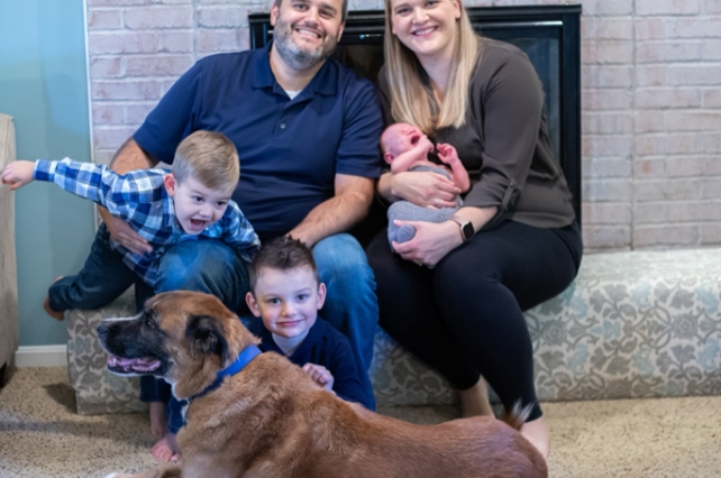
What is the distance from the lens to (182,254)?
219 cm

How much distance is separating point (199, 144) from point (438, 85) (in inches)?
29.9

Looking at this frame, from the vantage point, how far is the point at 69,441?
2.36 m

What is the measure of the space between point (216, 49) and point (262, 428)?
1567mm

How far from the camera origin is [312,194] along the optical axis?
245 centimetres

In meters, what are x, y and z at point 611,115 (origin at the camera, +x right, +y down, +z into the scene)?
(0.84, -0.41, 3.01)

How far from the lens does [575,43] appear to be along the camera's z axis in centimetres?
290

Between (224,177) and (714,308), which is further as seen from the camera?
(714,308)

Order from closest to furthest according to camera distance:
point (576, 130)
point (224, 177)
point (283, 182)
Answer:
1. point (224, 177)
2. point (283, 182)
3. point (576, 130)

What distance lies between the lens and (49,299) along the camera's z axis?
2522 millimetres

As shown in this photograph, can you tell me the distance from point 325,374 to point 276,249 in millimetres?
296

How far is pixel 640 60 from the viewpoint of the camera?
2.98 metres

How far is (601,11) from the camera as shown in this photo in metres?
2.95

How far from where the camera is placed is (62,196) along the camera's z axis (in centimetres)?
298

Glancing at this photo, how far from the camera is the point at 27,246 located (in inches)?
118

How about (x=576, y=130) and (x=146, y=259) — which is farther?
(x=576, y=130)

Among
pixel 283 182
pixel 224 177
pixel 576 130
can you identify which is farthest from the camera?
pixel 576 130

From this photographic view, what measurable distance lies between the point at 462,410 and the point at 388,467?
0.84m

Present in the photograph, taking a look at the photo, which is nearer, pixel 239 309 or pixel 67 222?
pixel 239 309

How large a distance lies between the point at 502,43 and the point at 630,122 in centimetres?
76

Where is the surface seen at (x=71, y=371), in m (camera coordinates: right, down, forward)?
(-0.81, 0.37, 2.54)

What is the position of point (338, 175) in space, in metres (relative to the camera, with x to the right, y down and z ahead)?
(-0.06, -0.17, 2.46)

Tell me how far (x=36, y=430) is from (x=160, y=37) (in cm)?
128
